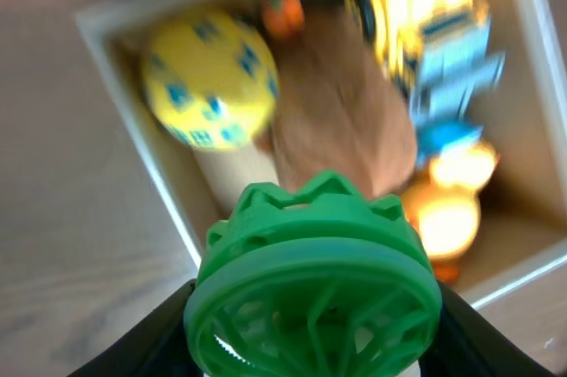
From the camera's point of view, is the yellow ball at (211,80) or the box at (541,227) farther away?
box
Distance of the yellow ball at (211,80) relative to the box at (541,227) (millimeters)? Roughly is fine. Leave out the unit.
212
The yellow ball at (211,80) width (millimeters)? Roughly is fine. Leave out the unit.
61
